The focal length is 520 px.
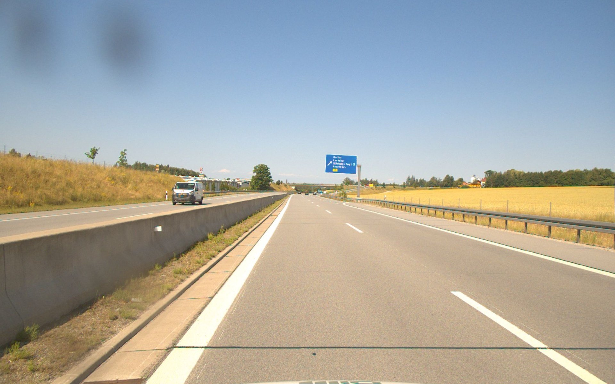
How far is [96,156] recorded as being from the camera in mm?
75774

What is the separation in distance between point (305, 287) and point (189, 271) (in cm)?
240

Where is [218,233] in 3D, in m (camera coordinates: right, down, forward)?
(-3.08, 1.39, 16.90)

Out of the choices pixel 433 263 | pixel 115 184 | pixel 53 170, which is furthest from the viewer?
pixel 115 184

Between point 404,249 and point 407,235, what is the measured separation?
4.64m

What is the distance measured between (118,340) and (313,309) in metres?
2.46

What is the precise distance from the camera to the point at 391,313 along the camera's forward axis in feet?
22.1

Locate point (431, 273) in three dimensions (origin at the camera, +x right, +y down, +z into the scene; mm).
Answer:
(2292, 1561, 9955)

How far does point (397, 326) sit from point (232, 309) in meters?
2.16

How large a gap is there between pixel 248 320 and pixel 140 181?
66.1 m

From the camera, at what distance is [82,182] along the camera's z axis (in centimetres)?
4790

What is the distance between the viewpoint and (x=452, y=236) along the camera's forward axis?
60.6 ft

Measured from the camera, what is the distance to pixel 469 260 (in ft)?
39.0

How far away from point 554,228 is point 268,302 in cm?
1816

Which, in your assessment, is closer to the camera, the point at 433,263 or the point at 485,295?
the point at 485,295

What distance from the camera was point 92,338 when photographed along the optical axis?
5123 mm

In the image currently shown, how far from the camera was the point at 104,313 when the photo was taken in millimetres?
6167

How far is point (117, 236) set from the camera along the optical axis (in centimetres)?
808

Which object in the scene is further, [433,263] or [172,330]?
[433,263]

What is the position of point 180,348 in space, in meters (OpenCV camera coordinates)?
(-1.29, 1.48, 5.04)

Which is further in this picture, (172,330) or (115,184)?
(115,184)

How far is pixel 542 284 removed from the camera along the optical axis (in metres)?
8.76

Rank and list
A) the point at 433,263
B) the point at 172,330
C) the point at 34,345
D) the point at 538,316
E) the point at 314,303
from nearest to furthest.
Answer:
the point at 34,345
the point at 172,330
the point at 538,316
the point at 314,303
the point at 433,263
